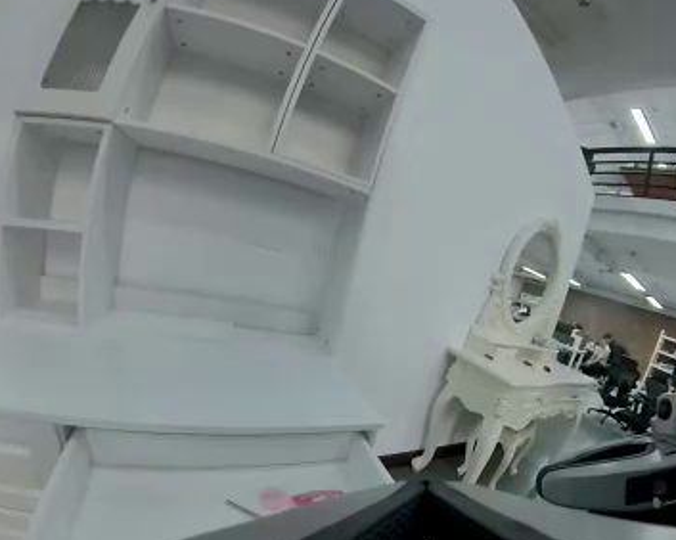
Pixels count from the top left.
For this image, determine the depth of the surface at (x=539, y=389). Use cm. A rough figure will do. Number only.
101
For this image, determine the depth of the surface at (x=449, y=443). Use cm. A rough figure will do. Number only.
145
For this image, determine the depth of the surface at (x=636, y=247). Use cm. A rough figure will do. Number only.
290
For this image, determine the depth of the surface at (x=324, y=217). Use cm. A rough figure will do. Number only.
107
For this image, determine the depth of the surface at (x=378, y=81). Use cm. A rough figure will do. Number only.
82
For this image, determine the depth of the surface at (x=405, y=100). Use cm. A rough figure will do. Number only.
85
